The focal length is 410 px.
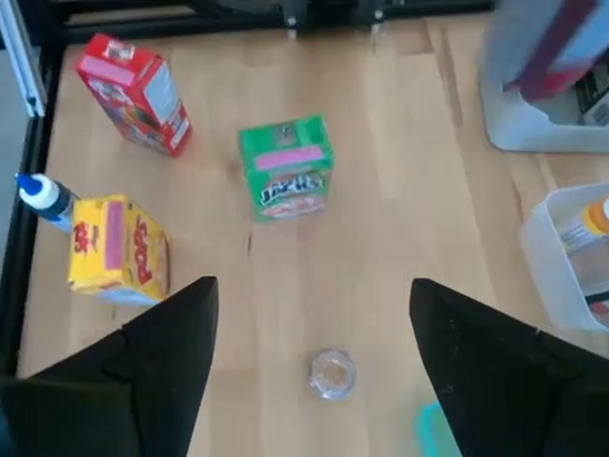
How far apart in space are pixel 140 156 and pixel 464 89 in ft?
1.277

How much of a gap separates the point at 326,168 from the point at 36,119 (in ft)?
1.226

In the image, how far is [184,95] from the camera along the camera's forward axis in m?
0.491

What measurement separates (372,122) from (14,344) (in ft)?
1.459

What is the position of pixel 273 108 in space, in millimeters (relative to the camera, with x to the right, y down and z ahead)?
(-37, -142, 486)

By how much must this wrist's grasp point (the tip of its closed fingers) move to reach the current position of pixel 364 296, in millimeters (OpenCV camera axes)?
(55, 49, 303)

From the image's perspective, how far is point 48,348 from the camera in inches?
15.34

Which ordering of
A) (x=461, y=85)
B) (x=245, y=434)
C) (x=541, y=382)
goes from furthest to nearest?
(x=461, y=85)
(x=245, y=434)
(x=541, y=382)

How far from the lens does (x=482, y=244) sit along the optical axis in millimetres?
433

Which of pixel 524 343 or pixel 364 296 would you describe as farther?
pixel 364 296

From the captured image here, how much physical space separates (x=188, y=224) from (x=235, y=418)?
19.8cm

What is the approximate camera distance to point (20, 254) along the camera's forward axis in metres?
0.418

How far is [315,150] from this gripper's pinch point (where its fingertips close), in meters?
0.232

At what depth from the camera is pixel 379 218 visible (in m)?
0.441

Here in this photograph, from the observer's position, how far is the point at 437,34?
0.525 m

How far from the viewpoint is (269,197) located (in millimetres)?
379

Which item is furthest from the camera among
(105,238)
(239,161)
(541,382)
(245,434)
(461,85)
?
(461,85)

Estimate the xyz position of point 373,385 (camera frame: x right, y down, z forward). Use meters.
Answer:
(0.063, 0.145, 0.385)

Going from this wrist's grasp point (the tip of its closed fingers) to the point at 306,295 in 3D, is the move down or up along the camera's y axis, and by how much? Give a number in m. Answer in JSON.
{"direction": "down", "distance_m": 0.048}

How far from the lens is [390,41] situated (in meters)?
0.522

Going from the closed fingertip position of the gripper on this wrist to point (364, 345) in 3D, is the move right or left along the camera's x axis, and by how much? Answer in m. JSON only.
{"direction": "right", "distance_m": 0.053}

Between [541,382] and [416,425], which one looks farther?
[416,425]

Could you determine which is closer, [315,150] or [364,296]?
[315,150]

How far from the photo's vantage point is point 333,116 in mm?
483

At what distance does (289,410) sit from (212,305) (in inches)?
12.40

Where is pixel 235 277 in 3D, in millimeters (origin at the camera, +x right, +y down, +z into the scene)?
(-71, 50, 417)
